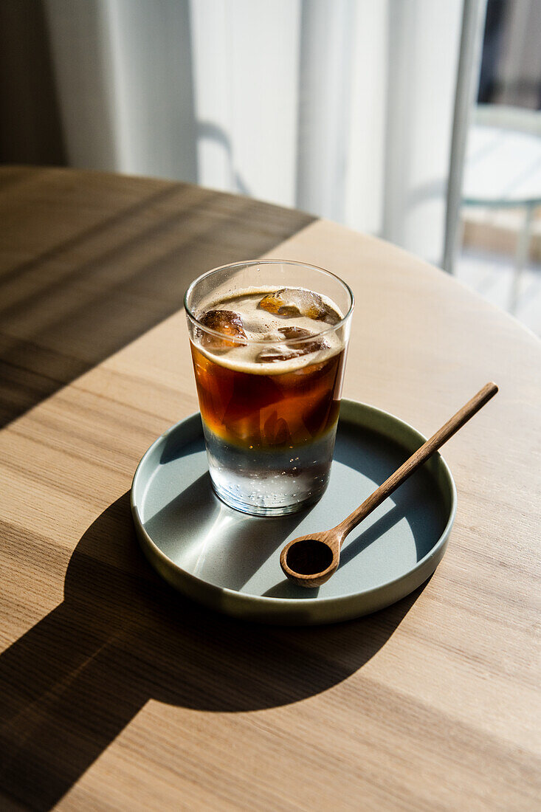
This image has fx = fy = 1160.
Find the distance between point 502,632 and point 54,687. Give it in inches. 8.4 in
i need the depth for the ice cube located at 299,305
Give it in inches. 24.1 in
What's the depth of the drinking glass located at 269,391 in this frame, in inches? 22.7 in
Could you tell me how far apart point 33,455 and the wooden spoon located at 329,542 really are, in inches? 7.8 in
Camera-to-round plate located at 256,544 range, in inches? 23.3 in
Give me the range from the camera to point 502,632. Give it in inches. 21.8 in
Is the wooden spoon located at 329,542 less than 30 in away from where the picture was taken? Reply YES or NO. YES
